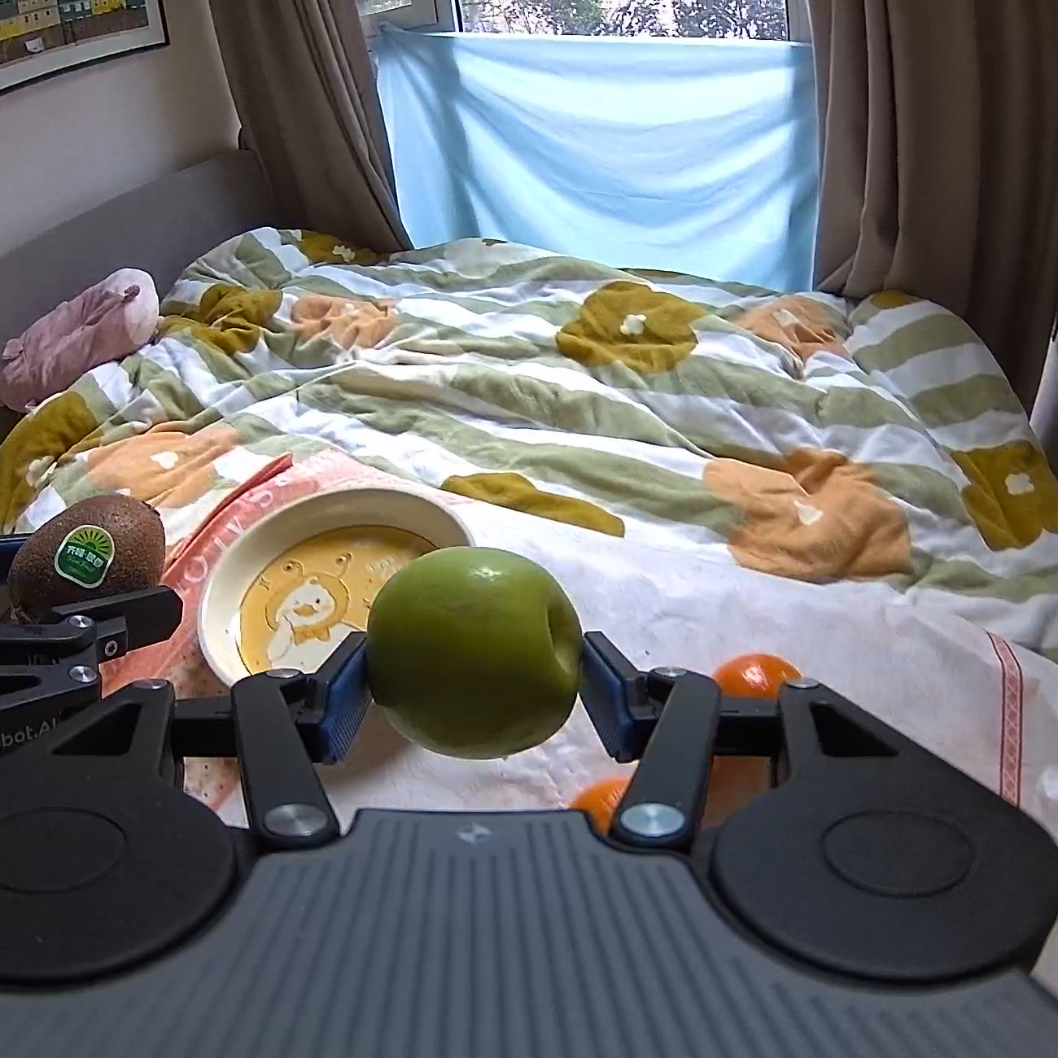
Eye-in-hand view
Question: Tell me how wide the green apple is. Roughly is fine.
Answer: about 4 centimeters

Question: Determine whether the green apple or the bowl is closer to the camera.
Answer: the green apple

